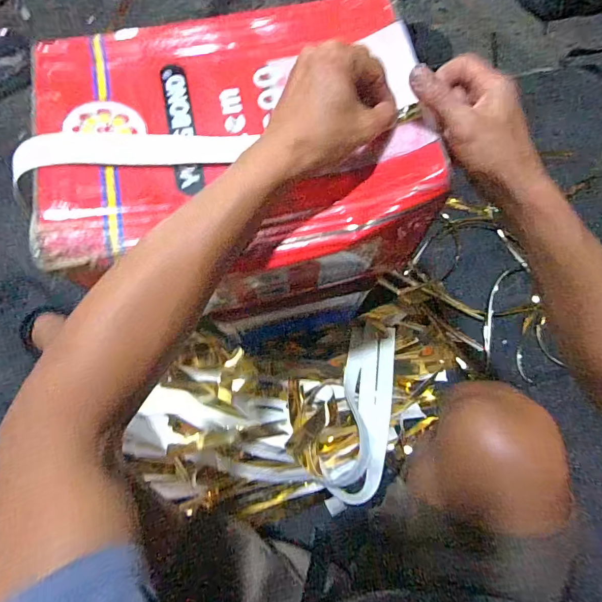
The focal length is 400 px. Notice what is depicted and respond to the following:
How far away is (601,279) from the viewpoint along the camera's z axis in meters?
0.31

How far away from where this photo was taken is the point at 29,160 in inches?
13.10

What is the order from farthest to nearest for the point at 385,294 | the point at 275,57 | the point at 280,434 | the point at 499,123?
1. the point at 385,294
2. the point at 280,434
3. the point at 275,57
4. the point at 499,123

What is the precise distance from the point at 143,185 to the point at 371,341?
0.51 m

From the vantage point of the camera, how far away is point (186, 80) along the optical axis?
37.6 cm

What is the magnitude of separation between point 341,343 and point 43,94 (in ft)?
1.85

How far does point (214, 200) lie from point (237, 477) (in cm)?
52.4

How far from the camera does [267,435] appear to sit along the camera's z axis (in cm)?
66.0

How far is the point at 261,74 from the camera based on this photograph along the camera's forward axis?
37.9 cm

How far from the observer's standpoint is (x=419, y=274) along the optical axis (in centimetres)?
77.5

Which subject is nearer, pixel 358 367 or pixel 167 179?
pixel 167 179

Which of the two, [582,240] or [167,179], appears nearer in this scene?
[582,240]

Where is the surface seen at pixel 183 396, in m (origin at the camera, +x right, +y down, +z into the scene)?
(-0.199, 0.162, 0.691)

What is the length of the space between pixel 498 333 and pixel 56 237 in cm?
72.1

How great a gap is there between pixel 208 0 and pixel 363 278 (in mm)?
866

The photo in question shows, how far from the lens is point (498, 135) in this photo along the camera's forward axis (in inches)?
11.66

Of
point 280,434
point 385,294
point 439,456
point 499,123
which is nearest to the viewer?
point 499,123

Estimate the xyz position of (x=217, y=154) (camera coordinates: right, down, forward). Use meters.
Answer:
(-0.077, -0.137, 0.364)

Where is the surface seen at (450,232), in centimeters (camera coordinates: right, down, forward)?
(29.7, -13.6, 77.4)

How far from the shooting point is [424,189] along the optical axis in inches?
13.19

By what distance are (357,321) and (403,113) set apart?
46.0 cm

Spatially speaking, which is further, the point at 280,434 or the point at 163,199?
the point at 280,434

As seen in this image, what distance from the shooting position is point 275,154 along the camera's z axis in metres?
0.28
